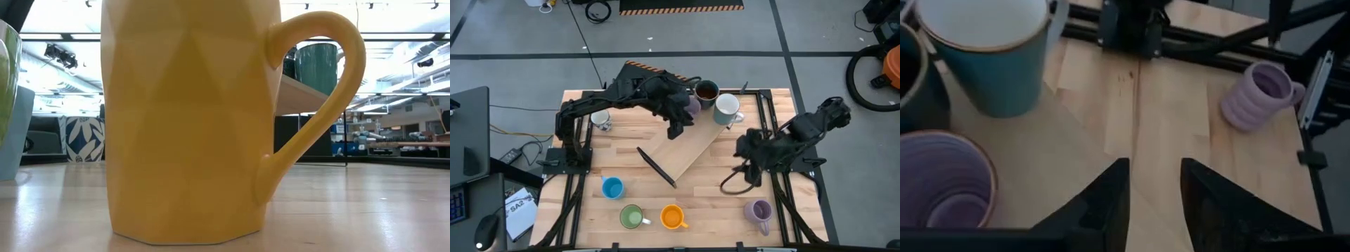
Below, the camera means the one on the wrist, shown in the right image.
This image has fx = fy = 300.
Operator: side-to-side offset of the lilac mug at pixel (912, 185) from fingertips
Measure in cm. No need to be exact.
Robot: Left 17 cm
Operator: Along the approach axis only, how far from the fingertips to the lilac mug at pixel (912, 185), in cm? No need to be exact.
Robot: About 9 cm
